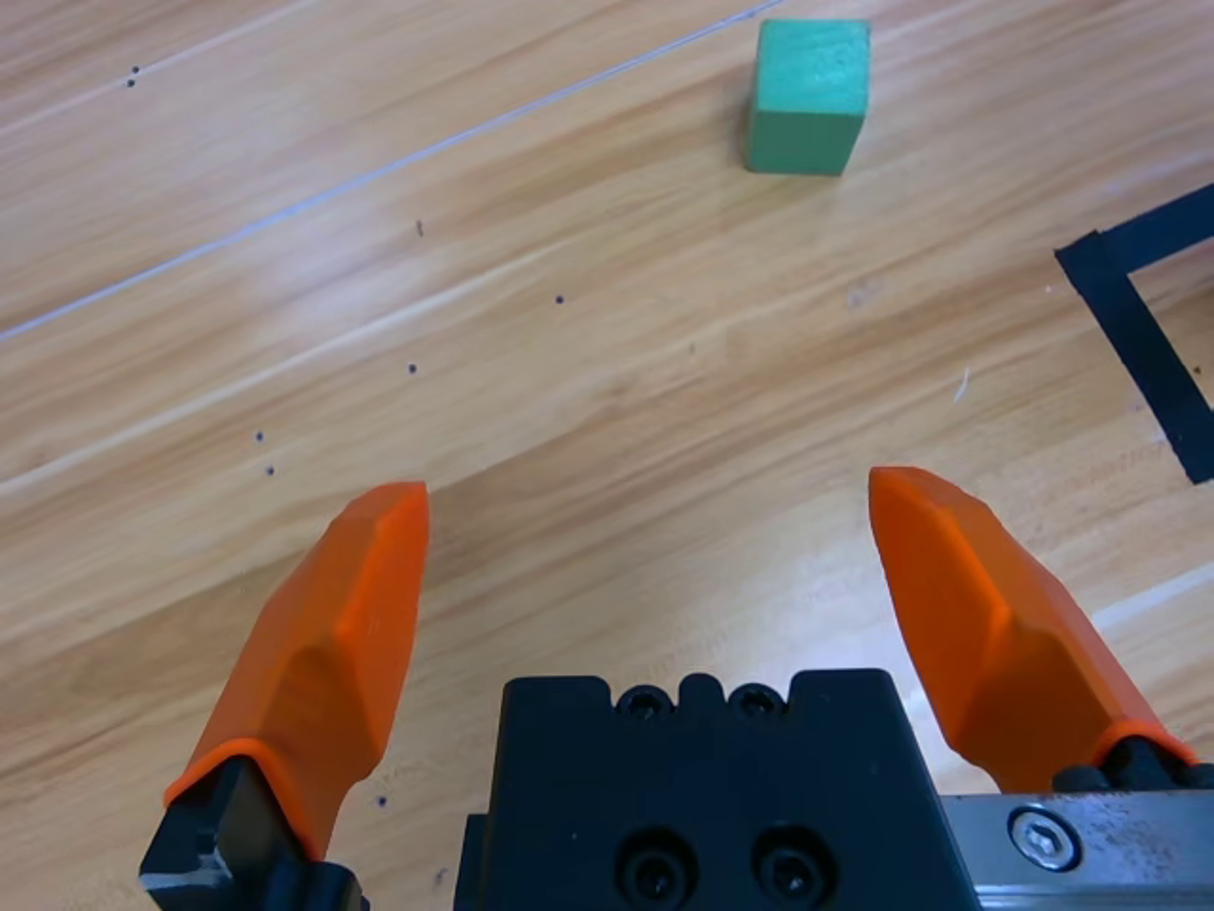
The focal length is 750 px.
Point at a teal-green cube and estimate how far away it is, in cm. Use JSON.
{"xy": [810, 67], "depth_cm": 27.5}
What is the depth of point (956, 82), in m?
0.313
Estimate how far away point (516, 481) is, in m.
0.297
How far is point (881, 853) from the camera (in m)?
0.063
